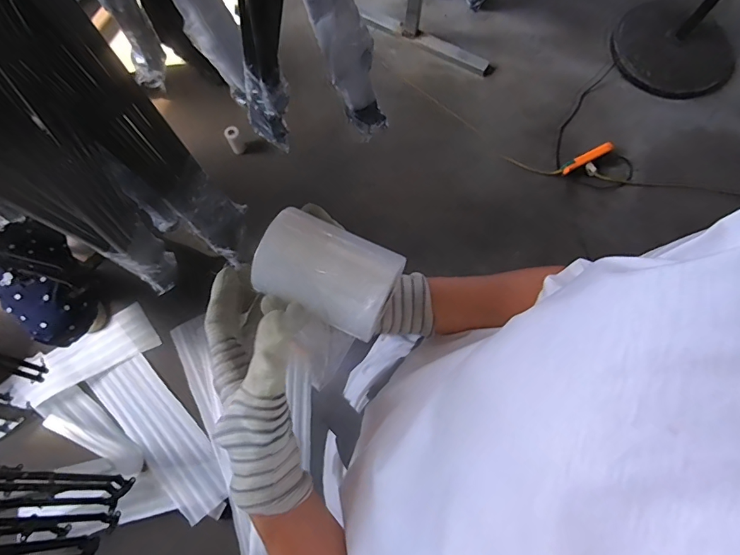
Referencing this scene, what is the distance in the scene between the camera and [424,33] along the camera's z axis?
5.482ft

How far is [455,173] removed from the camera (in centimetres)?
153.5

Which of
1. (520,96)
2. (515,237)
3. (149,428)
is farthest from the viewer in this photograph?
(520,96)

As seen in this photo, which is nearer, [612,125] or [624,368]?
[624,368]

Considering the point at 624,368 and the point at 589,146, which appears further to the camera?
the point at 589,146

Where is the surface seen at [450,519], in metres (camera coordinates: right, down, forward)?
(0.038, 0.114, 0.209)

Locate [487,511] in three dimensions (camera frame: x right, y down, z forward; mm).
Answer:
(50, 100, 189)

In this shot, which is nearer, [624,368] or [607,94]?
[624,368]

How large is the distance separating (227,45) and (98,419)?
3.694ft

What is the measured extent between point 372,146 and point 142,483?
1.250 m

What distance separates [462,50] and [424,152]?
1.634 feet

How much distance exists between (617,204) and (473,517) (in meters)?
1.545

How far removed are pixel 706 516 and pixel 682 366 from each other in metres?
0.046

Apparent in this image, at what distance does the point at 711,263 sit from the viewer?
0.159m

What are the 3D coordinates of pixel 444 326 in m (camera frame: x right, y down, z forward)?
(0.065, 0.043, 0.386)

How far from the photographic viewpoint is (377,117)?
82.3 centimetres

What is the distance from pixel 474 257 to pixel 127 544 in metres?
1.399

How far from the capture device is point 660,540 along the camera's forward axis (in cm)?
14.1

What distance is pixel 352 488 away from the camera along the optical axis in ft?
1.051

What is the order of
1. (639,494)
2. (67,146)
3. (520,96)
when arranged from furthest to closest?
(520,96) → (67,146) → (639,494)

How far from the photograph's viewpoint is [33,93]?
0.499m

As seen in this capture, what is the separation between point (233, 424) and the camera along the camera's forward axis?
281mm

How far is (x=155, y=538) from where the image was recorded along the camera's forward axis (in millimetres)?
1350
